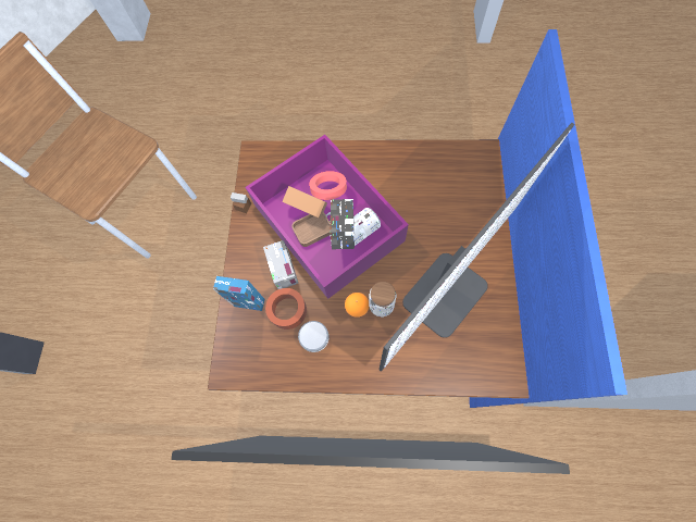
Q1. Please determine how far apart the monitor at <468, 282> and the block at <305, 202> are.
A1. 54 cm

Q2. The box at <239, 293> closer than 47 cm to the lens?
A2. No

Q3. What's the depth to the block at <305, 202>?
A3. 128 cm

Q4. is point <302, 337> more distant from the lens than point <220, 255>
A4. No

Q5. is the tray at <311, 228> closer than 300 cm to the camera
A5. Yes

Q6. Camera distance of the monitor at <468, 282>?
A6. 124 cm

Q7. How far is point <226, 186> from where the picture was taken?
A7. 224 cm

